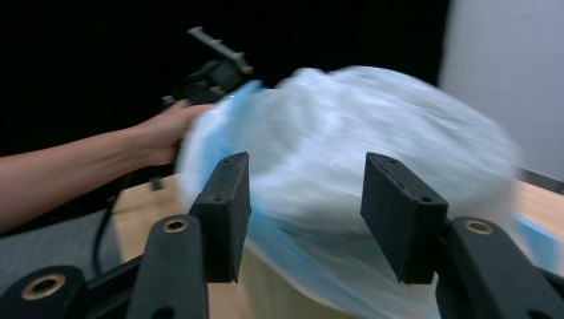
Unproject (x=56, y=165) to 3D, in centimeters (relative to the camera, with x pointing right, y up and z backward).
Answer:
(-25.6, -0.7, -32.7)

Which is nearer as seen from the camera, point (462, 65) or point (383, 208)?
point (383, 208)

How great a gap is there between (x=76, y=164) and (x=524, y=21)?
1882 millimetres

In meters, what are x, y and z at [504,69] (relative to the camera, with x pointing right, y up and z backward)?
(1.172, 0.469, -1.505)

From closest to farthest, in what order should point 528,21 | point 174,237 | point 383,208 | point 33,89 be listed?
point 174,237, point 383,208, point 33,89, point 528,21

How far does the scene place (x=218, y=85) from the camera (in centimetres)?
38.8

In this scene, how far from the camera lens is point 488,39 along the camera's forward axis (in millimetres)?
1516

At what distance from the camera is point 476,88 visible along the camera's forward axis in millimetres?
1635

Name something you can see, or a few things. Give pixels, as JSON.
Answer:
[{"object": "blurred bag", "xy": [346, 133]}, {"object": "bin", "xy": [280, 286]}]

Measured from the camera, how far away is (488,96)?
63.08 inches

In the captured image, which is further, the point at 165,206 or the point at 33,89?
the point at 33,89

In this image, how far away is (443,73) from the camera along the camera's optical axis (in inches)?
68.80

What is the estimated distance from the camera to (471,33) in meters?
1.570

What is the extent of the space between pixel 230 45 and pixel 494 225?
48.71 inches

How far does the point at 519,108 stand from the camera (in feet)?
4.958

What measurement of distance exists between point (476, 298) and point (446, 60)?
200.6 centimetres

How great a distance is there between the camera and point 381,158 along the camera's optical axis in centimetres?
9.6

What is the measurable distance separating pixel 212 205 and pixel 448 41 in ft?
6.587
